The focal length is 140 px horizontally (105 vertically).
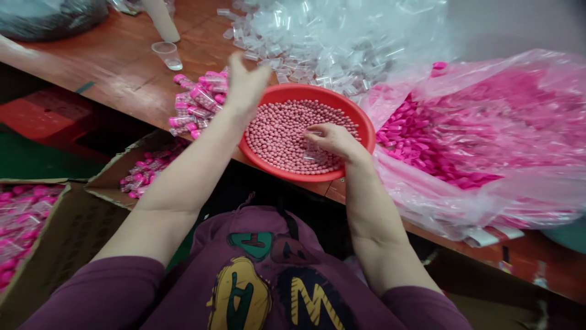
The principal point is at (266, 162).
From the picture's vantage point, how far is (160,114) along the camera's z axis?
0.438 metres

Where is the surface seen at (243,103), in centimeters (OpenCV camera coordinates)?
(-3.1, -10.6, 19.6)

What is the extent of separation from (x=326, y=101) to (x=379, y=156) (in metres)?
0.255

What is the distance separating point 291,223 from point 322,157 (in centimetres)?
23.2

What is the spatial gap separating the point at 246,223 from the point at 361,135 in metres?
0.400

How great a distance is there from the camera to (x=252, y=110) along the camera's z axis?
21.9 centimetres

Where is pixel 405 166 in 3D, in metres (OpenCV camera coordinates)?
(0.385, 0.016, 0.399)

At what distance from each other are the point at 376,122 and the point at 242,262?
0.531m

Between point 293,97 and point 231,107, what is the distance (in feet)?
0.907

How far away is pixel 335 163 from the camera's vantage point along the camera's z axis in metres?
0.344

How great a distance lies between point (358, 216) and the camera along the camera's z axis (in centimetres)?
26.7

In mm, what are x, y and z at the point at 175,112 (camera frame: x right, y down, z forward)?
(-279, -202, 443)

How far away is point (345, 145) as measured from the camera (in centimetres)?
27.3

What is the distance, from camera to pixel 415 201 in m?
0.348

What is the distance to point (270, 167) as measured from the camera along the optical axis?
30.2 centimetres

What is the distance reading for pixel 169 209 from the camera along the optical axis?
0.620 ft

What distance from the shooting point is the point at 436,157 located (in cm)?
44.9
